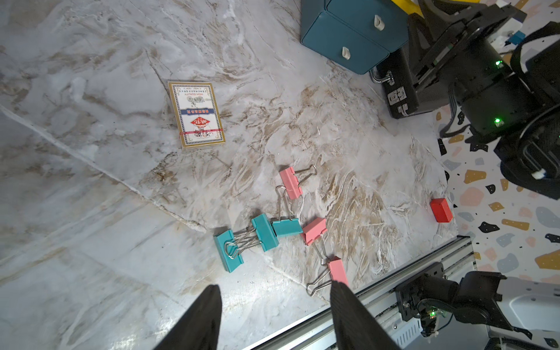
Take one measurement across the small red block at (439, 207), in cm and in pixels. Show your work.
Physical span ≈ 6.5 cm
Edges: (436, 199), (446, 222)
Span in the image = √((446 - 436)² + (222 - 199)²) = 25 px
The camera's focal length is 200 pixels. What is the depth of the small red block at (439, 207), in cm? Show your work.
Distance from the camera = focal length × physical span / span in the image = 200 × 6.5 / 25 = 52.0 cm
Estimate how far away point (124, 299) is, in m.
0.227
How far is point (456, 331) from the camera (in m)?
0.527
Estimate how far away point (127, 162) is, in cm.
24.6
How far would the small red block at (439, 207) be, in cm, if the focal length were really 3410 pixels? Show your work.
Distance from the camera = focal length × physical span / span in the image = 3410 × 6.5 / 25 = 886.6 cm
